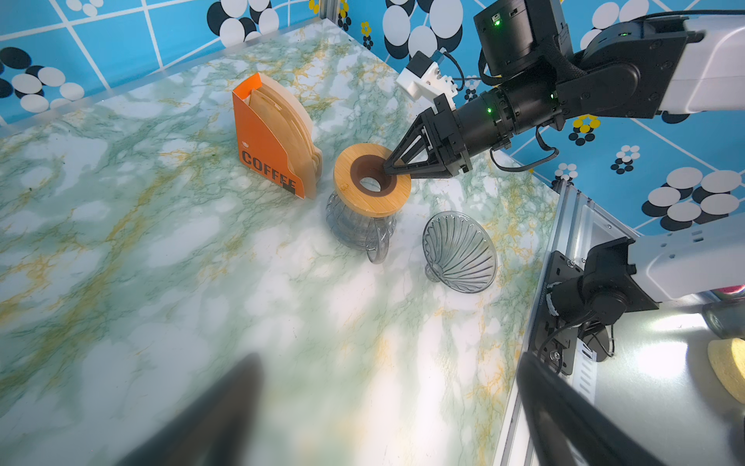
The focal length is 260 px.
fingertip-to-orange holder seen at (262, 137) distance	13 inches
